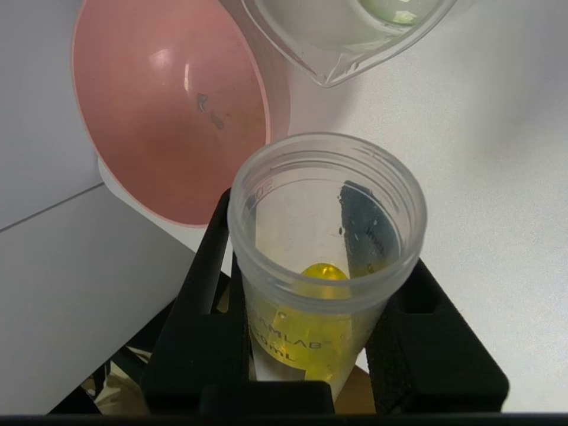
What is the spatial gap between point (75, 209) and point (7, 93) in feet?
0.494

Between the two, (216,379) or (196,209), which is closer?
(216,379)

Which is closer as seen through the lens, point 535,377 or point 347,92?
point 347,92

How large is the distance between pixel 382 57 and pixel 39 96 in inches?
11.34

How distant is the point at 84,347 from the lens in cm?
55.1

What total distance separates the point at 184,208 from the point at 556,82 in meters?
0.224

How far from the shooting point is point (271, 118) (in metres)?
0.188

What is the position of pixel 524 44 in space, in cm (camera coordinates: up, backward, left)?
(8.4, -19.4, -12.0)

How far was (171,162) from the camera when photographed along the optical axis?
28.4 centimetres

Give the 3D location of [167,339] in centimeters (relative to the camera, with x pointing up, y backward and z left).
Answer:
(-2.4, -7.2, 2.2)

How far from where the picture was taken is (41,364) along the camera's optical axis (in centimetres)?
47.5

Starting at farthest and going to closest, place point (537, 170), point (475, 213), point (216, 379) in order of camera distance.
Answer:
1. point (475, 213)
2. point (537, 170)
3. point (216, 379)

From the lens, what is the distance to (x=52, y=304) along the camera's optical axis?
0.436 metres

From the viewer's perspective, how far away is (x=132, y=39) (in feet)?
0.803

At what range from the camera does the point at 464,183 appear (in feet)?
0.778

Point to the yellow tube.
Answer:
[326, 260]

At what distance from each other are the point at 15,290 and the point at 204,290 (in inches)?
15.38

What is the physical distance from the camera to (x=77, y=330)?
20.18 inches
